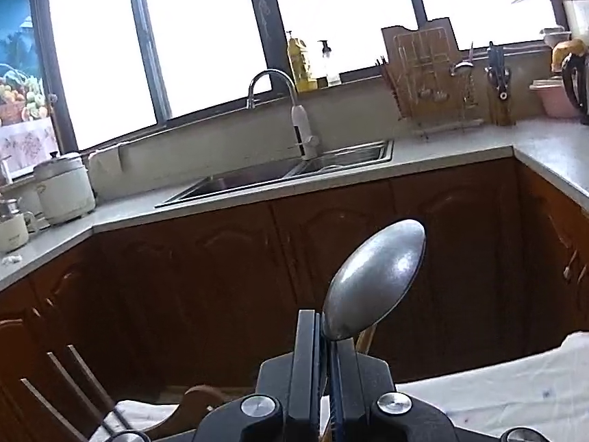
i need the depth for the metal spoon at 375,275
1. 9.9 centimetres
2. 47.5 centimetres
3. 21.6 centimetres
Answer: 1
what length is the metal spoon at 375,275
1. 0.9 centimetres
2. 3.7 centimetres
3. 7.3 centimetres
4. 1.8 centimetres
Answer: 2
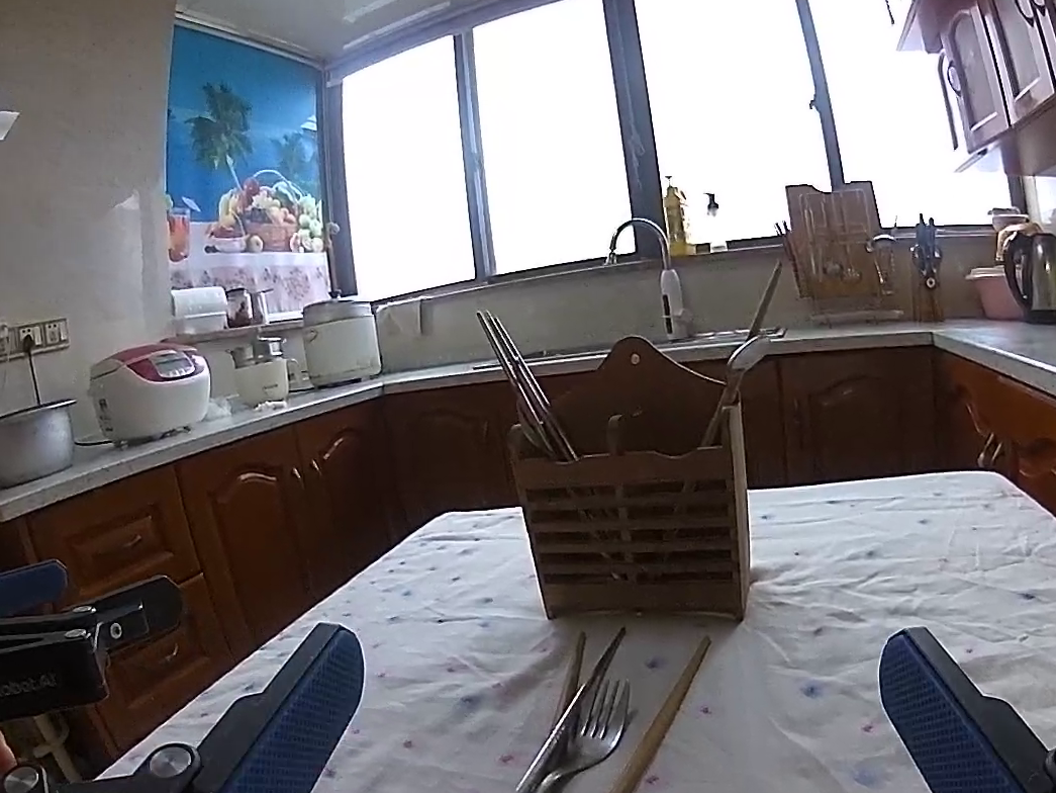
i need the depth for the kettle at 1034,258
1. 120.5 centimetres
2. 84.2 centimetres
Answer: 1
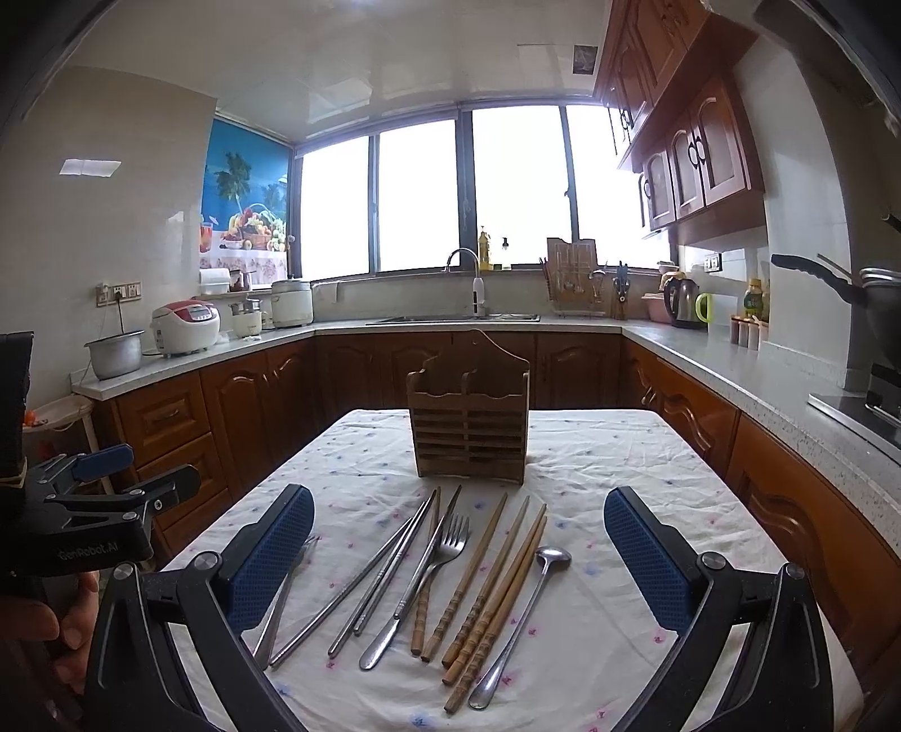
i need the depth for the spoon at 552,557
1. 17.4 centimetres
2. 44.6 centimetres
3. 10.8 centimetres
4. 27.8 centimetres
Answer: 4
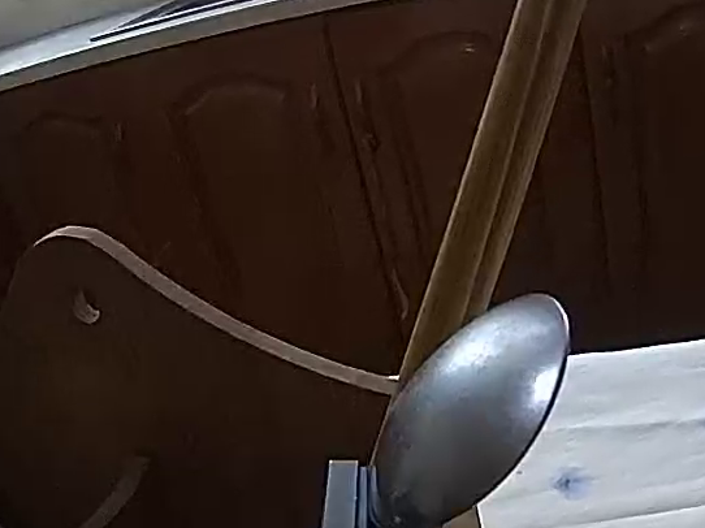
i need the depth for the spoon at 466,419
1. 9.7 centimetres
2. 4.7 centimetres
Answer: 1
